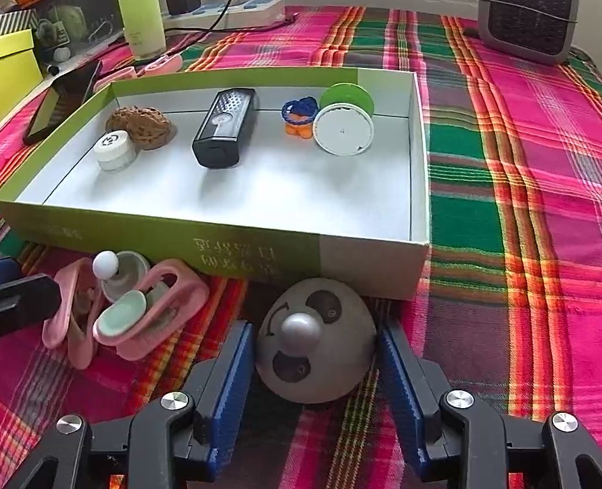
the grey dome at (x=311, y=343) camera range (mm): 111
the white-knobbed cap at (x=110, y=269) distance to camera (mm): 131
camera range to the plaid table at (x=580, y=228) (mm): 157
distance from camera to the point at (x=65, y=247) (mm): 174
